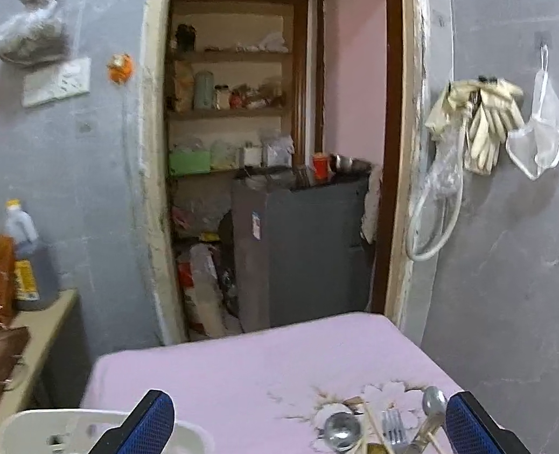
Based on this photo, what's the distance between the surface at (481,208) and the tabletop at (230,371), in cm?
77 cm.

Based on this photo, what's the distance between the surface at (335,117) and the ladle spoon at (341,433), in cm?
167 cm.

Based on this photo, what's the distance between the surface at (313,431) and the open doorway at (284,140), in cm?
187 cm.

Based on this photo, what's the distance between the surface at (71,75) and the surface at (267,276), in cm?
97 cm.

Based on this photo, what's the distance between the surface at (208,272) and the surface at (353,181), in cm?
89 cm.

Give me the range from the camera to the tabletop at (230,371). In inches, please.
17 in.

